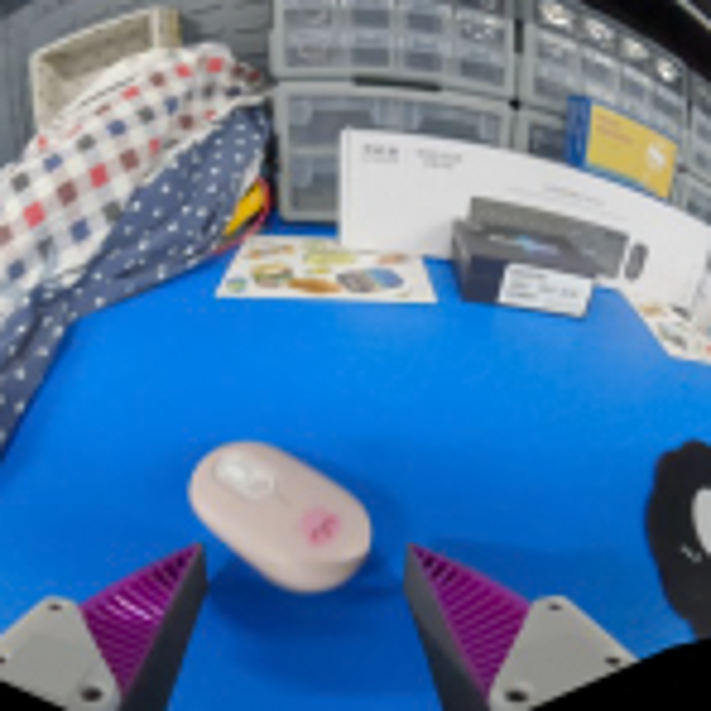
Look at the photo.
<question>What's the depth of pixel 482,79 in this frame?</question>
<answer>Approximately 402 millimeters.</answer>
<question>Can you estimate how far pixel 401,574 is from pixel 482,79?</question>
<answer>Approximately 505 millimeters.</answer>
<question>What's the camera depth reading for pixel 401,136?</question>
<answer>Approximately 402 millimeters.</answer>
